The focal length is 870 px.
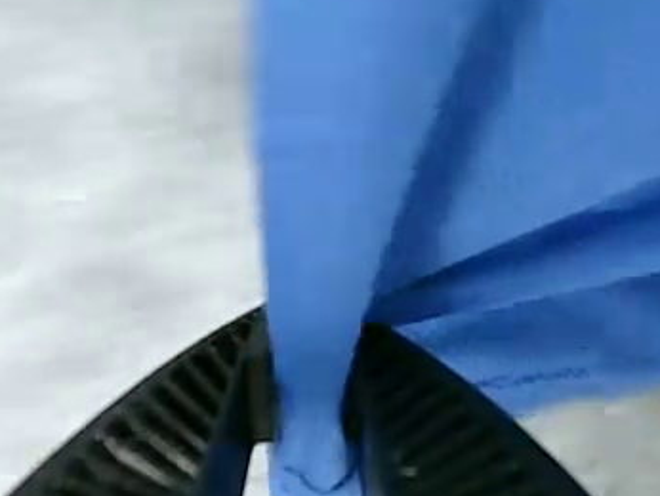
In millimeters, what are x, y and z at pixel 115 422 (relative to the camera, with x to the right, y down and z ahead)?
(-25, 20, 102)

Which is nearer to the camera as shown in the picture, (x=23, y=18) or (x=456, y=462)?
(x=456, y=462)

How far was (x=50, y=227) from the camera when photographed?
0.158 meters

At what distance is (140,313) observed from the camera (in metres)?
0.168

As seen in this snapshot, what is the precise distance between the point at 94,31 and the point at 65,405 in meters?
0.080

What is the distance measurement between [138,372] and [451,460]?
93 mm

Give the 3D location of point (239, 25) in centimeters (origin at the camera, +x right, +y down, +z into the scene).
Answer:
(-1.5, -3.6, 13.8)

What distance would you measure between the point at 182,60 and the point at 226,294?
0.047 meters

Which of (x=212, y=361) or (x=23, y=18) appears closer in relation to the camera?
(x=212, y=361)

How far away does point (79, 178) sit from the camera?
153mm

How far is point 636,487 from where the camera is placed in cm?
19.2

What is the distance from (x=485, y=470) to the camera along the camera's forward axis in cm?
9.5

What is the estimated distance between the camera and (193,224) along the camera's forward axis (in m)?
0.158

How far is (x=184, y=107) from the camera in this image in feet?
0.478

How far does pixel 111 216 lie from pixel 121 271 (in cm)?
1.2

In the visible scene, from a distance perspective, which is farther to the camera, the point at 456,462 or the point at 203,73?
the point at 203,73

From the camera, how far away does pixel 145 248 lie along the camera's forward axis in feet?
0.526
